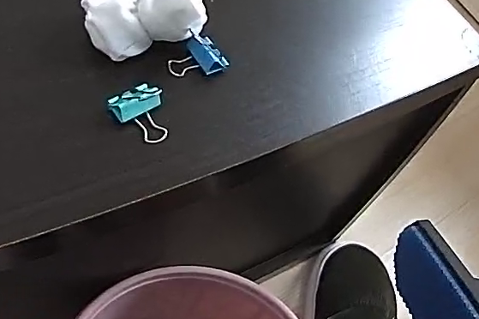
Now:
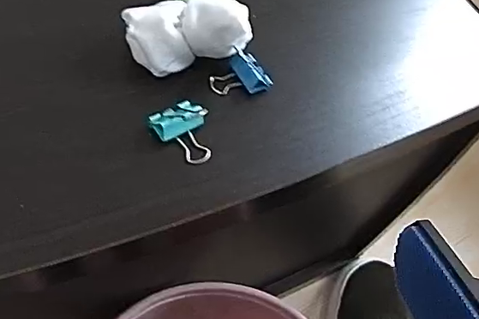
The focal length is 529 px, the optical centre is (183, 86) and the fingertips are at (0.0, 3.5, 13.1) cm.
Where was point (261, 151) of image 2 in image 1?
[219, 129]
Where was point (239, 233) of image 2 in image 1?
[208, 212]
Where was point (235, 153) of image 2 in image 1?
[192, 132]
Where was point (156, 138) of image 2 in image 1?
[114, 120]
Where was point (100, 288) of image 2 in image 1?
[70, 270]
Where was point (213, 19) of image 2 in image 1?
[168, 3]
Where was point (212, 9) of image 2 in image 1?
out of view
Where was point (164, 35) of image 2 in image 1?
[121, 21]
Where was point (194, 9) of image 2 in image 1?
out of view
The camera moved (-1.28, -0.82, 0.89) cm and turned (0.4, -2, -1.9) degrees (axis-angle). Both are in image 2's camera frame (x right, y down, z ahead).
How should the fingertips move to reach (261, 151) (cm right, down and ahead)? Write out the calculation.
Match in image 1: (219, 129)
Lens distortion: small
Corrected for the turn = (219, 129) rotated by (-0.4, 2, 1.9) degrees = (236, 134)
Shift in x = 236 - 261 = -25 px
Pixels from centre = 236 - 183 = 53 px
Depth = (focal length * move right - pixels from centre * move ahead) / shift = (529 * (-1.28) - 53 * 0.89) / (-25) = (-677.12 - 47.17) / (-25) = -724.29 / (-25) = 29.0 cm
Right of the camera = (x - centre x) * depth / focal length = (261 - 183) * 29.0 / 529 = 4.3 cm
Down from the camera = (y - centre y) * depth / focal length = (151 - 86) * 29.0 / 529 = 3.6 cm
From the fingertips = (right, down, depth) - fingertips = (4.3, 3.6, 29.0) - (0.0, 3.5, 13.1) = (4.3, 0.1, 15.9) cm
If I closed now, would that point be between the fingertips? no
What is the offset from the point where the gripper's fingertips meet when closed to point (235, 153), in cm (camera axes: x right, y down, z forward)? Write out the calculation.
Match in image 1: (192, 132)
Lens distortion: small
Corrected for the turn = (192, 132) rotated by (-0.4, 2, 1.9) degrees = (209, 136)
Shift in x = 209 - 235 = -26 px
Pixels from centre = 209 - 183 = 26 px
Depth = (focal length * move right - pixels from centre * move ahead) / shift = (529 * (-1.28) - 26 * 0.89) / (-26) = (-677.12 - 23.14) / (-26) = -700.26 / (-26) = 26.9 cm
Right of the camera = (x - centre x) * depth / focal length = (235 - 183) * 26.9 / 529 = 2.6 cm
Down from the camera = (y - centre y) * depth / focal length = (153 - 86) * 26.9 / 529 = 3.4 cm
From the fingertips = (right, down, depth) - fingertips = (2.6, 3.4, 26.9) - (0.0, 3.5, 13.1) = (2.6, -0.1, 13.8) cm
If I closed now, would that point be between the fingertips? no
